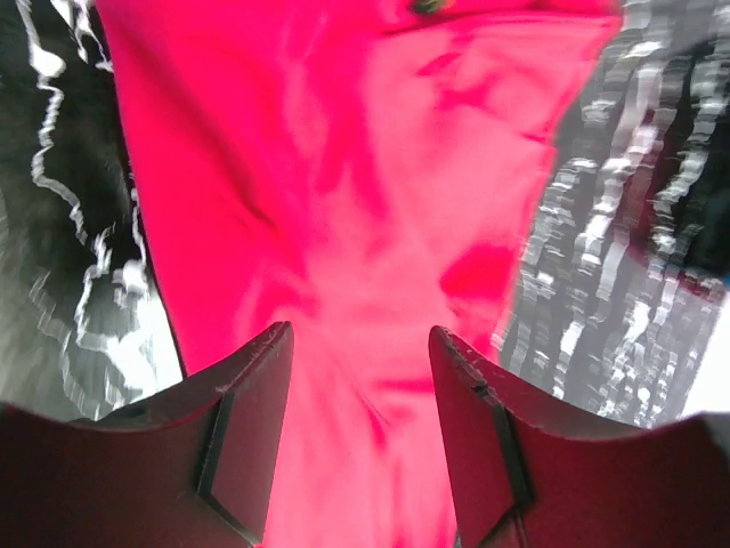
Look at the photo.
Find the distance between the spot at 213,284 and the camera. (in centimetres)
17.4 centimetres
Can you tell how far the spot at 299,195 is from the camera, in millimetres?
180 millimetres
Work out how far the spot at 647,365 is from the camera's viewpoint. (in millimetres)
495 millimetres
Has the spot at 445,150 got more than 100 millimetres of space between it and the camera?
yes
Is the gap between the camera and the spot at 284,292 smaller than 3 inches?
no
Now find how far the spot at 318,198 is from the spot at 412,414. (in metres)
0.138 metres
